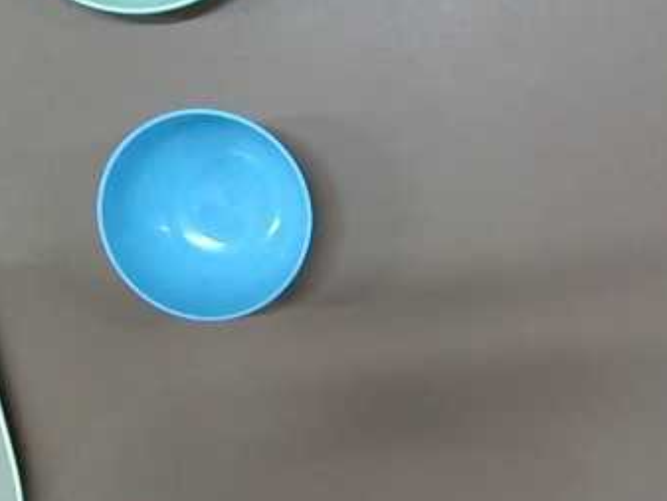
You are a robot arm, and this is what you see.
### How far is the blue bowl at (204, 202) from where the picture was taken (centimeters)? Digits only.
52

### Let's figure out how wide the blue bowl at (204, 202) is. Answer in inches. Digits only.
5

